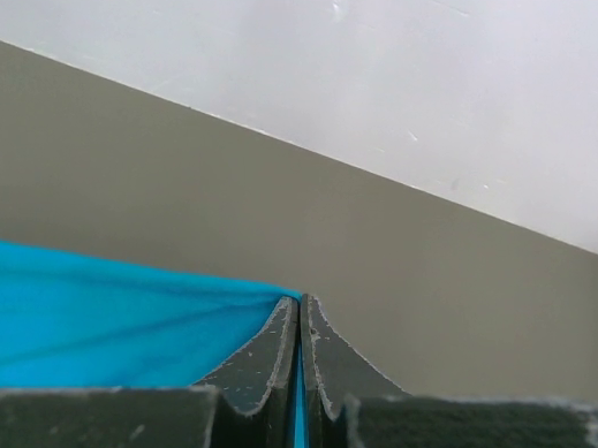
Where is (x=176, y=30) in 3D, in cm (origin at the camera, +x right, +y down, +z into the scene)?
(-10.7, -17.1, 40.7)

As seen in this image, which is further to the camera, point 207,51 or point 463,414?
point 207,51

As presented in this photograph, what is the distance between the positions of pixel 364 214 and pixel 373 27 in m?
0.179

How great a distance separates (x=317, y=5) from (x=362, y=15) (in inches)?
1.39

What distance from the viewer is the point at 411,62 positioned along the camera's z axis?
36.7cm

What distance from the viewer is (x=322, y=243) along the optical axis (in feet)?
1.418

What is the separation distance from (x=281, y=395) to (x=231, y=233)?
35.2 cm

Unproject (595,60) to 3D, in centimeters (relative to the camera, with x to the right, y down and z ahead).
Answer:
(21.3, -11.8, 32.1)

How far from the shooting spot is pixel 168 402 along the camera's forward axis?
3.3 cm

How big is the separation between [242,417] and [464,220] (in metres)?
0.479

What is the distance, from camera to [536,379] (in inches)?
15.90

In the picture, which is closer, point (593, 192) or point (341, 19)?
point (341, 19)

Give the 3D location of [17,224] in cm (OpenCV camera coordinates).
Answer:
(-23.8, 0.0, 38.5)

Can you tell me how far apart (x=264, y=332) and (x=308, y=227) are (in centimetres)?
33.0

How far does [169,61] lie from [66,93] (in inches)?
4.58

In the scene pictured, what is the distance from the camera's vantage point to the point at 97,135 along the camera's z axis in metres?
0.446

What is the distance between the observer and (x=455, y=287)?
17.18 inches

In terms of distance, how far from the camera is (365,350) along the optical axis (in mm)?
387

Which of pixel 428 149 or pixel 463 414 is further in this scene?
pixel 428 149

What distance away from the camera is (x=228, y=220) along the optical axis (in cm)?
42.6

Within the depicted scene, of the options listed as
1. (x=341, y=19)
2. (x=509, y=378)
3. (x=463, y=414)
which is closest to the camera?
(x=463, y=414)

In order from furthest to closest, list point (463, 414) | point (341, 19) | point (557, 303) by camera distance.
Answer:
point (557, 303) → point (341, 19) → point (463, 414)

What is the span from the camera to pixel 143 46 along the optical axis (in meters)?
0.434
